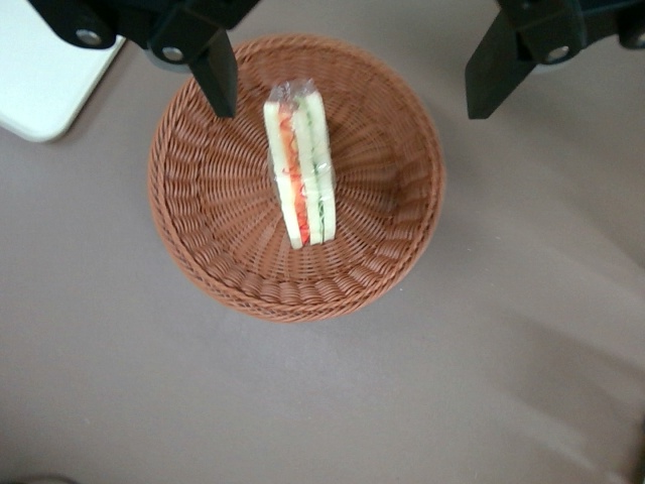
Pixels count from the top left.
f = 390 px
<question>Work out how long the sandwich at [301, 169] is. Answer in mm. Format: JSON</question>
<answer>{"answer_mm": 159}</answer>
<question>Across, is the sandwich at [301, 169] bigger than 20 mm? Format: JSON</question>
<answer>{"answer": true}</answer>
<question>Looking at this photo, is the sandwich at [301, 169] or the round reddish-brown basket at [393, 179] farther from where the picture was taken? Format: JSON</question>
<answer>{"answer": "round reddish-brown basket"}</answer>
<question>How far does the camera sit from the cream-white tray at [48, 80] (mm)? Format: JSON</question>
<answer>{"answer_mm": 447}</answer>
